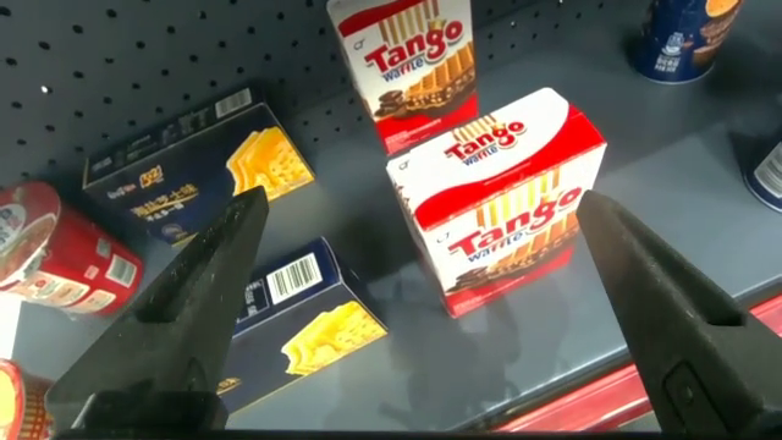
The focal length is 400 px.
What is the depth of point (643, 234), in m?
0.100
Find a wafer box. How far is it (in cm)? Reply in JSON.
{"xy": [166, 179], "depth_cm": 33.4}
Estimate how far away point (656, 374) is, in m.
0.086
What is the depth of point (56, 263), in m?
0.307
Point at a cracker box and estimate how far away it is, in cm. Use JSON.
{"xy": [406, 37], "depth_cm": 29.7}
